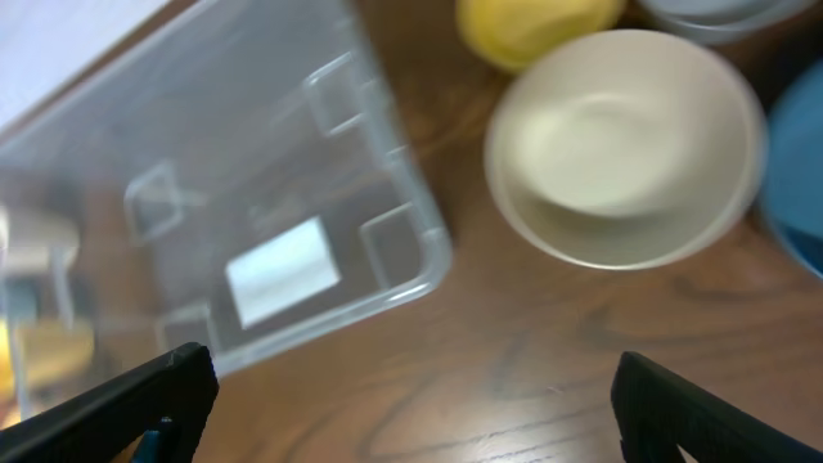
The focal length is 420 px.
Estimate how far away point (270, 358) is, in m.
0.430
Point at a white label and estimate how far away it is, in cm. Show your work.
Pixel: (284, 270)
Opposite edges: (266, 244), (295, 302)
Span in the image = sqrt((295 - 266)^2 + (302 - 244)^2) = 65 px
True span: about 7.0 cm
Distance from the camera = focal length * true span / span in the image = 420 * 7.0 / 65 = 45.2 cm
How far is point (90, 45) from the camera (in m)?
0.515
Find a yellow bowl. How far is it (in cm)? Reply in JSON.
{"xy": [512, 30], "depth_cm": 37.5}
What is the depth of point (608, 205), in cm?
34.0
